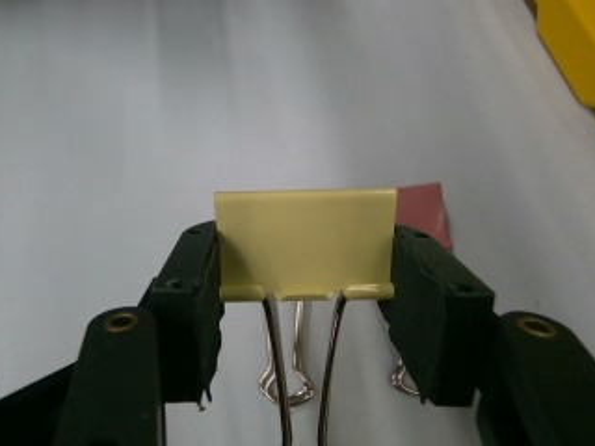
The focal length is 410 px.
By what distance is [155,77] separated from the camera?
0.210 metres

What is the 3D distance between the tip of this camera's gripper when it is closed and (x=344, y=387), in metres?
0.068

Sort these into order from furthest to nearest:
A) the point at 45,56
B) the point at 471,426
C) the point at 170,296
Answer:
the point at 45,56, the point at 471,426, the point at 170,296

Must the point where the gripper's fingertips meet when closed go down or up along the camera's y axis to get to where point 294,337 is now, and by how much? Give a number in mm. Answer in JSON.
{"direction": "down", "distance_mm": 38}

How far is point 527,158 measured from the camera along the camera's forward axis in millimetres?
188

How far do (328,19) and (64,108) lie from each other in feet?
0.494

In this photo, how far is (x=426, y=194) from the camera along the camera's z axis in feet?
0.524

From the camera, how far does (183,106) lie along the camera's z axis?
0.203m

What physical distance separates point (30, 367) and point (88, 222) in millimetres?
64

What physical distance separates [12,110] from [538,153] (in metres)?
0.260

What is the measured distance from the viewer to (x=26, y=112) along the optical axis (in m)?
0.201

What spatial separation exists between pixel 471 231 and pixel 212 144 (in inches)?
4.80

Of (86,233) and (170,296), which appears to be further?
(86,233)

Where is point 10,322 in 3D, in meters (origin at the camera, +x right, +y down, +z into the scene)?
(-0.120, 0.042, 0.159)

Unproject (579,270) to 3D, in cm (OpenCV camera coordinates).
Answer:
(11.0, 1.9, 16.7)

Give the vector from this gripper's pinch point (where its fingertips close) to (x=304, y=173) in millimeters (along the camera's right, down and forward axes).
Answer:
(3, -29, 74)

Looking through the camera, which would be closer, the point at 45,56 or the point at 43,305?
the point at 43,305

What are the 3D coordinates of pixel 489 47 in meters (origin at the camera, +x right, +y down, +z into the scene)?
(0.098, -0.090, 0.214)

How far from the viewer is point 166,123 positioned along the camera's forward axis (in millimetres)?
199

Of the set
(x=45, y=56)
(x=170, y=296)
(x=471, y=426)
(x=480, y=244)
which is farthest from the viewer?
(x=45, y=56)

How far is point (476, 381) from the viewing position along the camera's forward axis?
0.236 feet

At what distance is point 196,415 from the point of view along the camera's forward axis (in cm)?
14.6

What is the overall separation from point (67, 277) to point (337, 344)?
11.7 cm

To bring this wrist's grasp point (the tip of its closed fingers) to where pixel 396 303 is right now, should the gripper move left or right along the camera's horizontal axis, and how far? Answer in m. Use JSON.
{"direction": "right", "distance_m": 0.020}

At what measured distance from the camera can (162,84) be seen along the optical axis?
0.208m

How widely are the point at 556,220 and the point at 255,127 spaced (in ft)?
0.449

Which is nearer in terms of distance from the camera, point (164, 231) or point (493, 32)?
point (164, 231)
